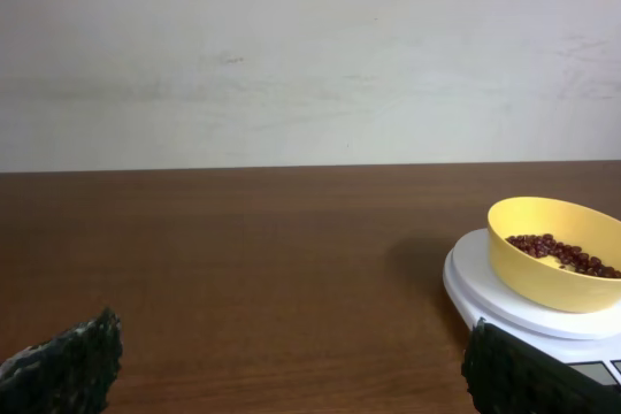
how far is the white scale located at (610, 343) away from the gripper tips
Tell me briefly. About 31.3 centimeters straight-line.
distance gripper fingertips→the pale yellow bowl located at (566, 291)? Tell me briefly. Estimated at 26.8 centimeters.
